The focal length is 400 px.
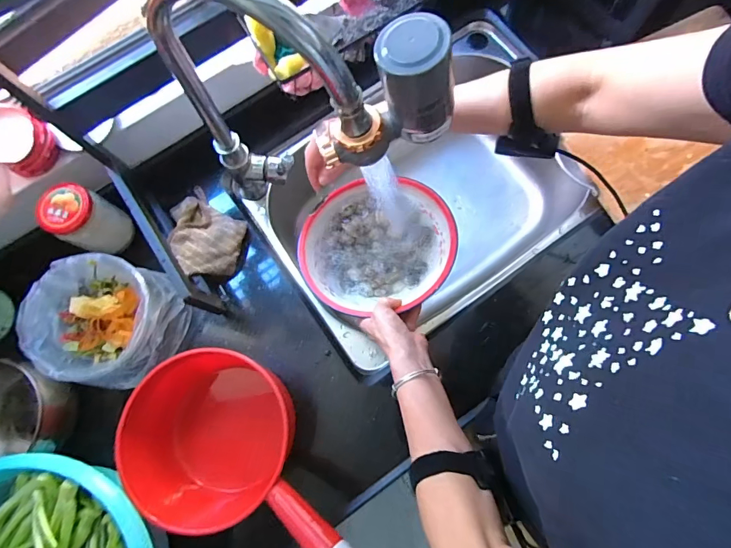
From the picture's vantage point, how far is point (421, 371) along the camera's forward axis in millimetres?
450

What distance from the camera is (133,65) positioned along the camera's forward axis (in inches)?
18.26

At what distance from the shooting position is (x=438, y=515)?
1.096ft

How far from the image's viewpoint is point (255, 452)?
59.1 cm

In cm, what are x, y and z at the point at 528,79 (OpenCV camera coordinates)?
(16.6, -19.9, 41.0)

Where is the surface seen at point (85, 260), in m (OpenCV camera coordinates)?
(-0.390, -0.019, 0.559)

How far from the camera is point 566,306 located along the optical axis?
1.056 ft

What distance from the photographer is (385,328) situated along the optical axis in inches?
19.38

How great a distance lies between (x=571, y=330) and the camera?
30.1 cm

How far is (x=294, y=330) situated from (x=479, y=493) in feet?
1.15

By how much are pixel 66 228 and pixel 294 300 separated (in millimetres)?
318

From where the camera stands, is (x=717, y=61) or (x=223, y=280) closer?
(x=717, y=61)

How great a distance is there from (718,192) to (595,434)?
0.16m

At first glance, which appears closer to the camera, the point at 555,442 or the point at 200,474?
the point at 555,442

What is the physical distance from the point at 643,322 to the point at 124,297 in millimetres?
606

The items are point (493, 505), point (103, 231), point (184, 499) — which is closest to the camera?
point (493, 505)

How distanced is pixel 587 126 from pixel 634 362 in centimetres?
28.1

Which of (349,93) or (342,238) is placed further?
(342,238)

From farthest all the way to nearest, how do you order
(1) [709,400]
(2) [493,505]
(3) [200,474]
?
(3) [200,474]
(2) [493,505]
(1) [709,400]

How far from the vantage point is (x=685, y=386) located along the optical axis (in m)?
0.19

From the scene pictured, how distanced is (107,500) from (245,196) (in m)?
0.45

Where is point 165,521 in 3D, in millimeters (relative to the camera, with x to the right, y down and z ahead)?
(-218, 269, 436)

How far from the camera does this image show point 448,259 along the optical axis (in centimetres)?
56.9
